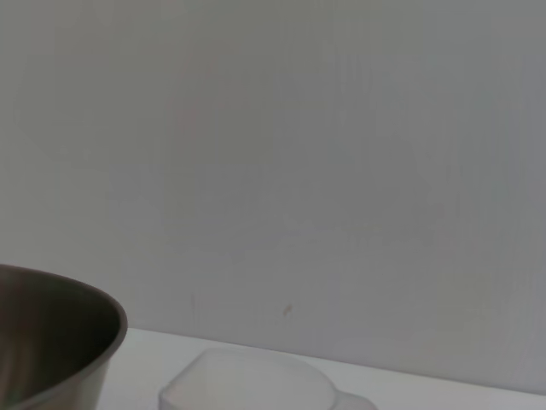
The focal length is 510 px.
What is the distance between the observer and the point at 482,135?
15.42 inches

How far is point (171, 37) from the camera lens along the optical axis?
42.7 centimetres

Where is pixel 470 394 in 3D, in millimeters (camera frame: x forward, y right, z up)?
(417, 153, -150)

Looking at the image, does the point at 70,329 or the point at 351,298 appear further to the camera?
the point at 351,298

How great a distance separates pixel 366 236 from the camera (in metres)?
0.425

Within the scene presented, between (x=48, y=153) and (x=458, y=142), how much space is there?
13.93 inches

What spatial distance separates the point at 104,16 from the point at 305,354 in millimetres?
336

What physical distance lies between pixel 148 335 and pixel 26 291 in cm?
20.8

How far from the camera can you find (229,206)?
1.459 feet

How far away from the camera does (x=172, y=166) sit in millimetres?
449

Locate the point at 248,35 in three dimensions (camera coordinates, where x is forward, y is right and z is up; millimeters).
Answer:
(413, -24, 136)

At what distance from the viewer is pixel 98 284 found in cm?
48.7

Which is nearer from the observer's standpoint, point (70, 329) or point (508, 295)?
point (70, 329)

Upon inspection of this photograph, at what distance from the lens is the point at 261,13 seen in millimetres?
408

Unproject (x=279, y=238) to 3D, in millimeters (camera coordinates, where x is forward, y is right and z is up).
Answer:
(441, 0, -28)

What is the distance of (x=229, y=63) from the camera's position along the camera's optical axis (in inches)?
16.55

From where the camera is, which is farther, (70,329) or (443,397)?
(443,397)

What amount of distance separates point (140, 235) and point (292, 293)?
147 mm

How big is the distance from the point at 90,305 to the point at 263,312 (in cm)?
21.1

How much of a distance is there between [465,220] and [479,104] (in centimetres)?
8.9

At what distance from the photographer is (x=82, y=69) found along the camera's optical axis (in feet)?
1.473
